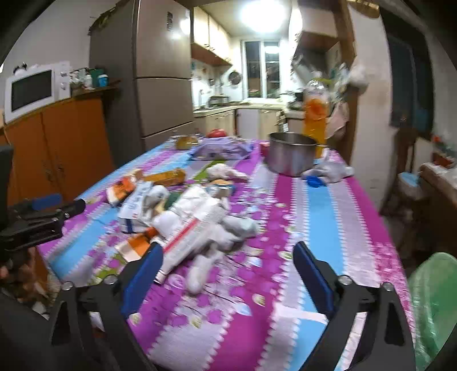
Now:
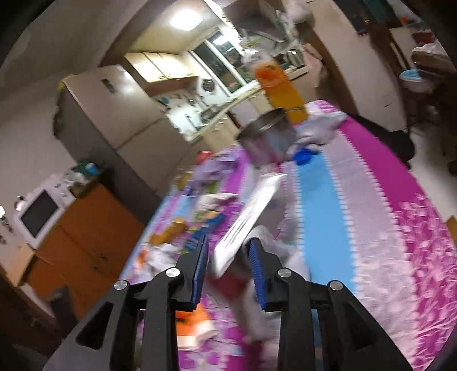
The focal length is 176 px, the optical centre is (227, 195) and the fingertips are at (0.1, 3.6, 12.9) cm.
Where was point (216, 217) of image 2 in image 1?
[227, 187]
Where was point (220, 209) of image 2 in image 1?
[229, 182]
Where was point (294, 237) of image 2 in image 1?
[301, 230]
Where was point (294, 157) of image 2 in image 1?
[306, 178]
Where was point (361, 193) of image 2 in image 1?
[353, 225]
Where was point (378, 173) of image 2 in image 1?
[366, 220]
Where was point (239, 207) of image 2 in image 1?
[250, 189]
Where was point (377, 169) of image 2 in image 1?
[366, 217]
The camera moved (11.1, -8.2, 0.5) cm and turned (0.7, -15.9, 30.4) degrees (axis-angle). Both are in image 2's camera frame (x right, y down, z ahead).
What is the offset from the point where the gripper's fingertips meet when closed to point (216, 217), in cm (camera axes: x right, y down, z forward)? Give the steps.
In image 1: (227, 187)
Lens distortion: small
Without the rotation = (227, 187) rotated by (-0.7, 15.9, -30.4) degrees = (271, 177)
Disparity in x = 271 − 216 = 55 px
Pixels from centre = 271 − 227 = 44 px
Depth = (focal length × move right − pixels from centre × move ahead) ÷ disparity = (176 × 11.1 − 44 × 0.5) ÷ 55 = (1953.6 − 22) ÷ 55 = 1931.6 ÷ 55 = 35.1 cm
Right of the camera = (x − centre x) × depth ÷ focal length = (216 − 227) × 35.1 ÷ 176 = -2.2 cm
Down from the camera = (y − centre y) × depth ÷ focal length = (217 − 195) × 35.1 ÷ 176 = 4.4 cm
From the fingertips = (right, down, depth) − fingertips = (-2.2, 4.4, 35.1) − (0.1, 3.6, 12.9) = (-2.3, 0.8, 22.2) cm
Would the fingertips close on that exact spot? no
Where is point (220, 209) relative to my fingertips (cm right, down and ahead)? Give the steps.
In image 1: (229, 182)
Lens distortion: small
Without the rotation = (229, 182) rotated by (-0.7, 15.9, -30.4) degrees = (270, 171)
Disparity in x = 270 − 220 = 50 px
Pixels from centre = 270 − 227 = 43 px
Depth = (focal length × move right − pixels from centre × move ahead) ÷ disparity = (176 × 11.1 − 43 × 0.5) ÷ 50 = (1953.6 − 21.5) ÷ 50 = 1932.1 ÷ 50 = 38.6 cm
Right of the camera = (x − centre x) × depth ÷ focal length = (220 − 227) × 38.6 ÷ 176 = -1.5 cm
Down from the camera = (y − centre y) × depth ÷ focal length = (209 − 195) × 38.6 ÷ 176 = 3.1 cm
From the fingertips = (right, down, depth) − fingertips = (-1.5, 3.1, 38.6) − (0.1, 3.6, 12.9) = (-1.6, -0.5, 25.7) cm
Would the fingertips close on that exact spot? no
